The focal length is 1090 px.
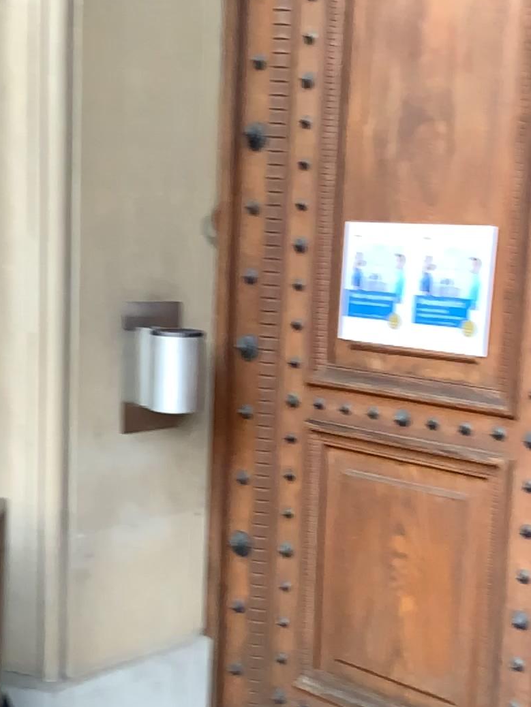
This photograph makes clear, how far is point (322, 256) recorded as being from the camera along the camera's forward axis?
2.85 metres

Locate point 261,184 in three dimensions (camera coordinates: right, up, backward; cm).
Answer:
(-1, 45, -296)

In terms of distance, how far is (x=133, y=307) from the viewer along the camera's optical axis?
285 centimetres

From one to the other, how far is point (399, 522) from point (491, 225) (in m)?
0.76

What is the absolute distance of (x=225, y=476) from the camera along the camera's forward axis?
3026 millimetres

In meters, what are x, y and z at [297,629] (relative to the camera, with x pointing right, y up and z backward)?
(0.09, -0.76, -2.98)

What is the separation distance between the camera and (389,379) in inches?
108

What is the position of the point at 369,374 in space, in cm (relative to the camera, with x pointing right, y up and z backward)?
(26, -5, -278)

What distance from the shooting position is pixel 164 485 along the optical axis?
2984 millimetres

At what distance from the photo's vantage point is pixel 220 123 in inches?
115

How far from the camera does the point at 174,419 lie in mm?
2908

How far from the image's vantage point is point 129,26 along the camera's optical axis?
9.05ft

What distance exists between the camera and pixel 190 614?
3108mm
